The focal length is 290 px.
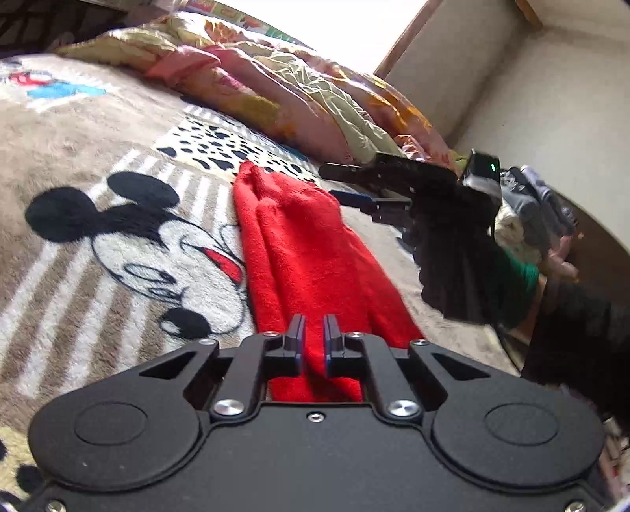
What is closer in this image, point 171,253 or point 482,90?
point 171,253

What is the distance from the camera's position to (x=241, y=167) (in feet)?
1.23

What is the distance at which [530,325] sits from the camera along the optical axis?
0.714 ft

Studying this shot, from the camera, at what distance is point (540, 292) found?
0.22 metres

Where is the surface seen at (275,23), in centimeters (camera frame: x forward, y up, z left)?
(131.3, 134.9, 24.4)

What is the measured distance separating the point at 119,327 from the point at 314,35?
6.142 ft

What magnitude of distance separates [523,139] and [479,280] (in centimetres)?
178.2

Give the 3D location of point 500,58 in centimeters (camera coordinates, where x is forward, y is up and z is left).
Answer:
(159.6, 155.4, -146.1)

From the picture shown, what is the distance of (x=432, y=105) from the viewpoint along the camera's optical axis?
5.812 ft

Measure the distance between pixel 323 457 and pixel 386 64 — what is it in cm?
200.6

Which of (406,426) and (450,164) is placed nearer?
(406,426)

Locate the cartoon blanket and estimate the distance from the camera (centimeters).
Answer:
(118, 166), 23.6 centimeters

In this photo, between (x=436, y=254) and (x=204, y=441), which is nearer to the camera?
(x=204, y=441)

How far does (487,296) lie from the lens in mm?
239

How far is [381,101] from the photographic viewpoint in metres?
0.94

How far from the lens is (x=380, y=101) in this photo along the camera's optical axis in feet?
3.09

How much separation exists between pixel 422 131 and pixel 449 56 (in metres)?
1.18

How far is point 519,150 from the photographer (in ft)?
4.63
